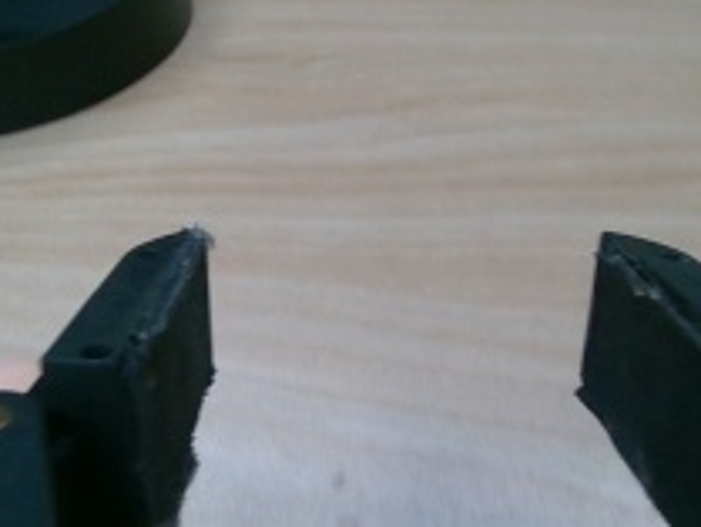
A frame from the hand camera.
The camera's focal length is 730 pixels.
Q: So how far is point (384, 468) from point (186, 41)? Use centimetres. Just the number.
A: 19.0
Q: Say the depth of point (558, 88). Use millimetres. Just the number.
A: 245
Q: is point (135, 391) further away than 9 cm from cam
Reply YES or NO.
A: NO
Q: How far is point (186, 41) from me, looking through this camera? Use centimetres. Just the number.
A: 27.5
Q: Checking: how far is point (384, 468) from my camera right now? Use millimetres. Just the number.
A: 150
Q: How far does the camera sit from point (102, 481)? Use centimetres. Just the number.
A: 7.4
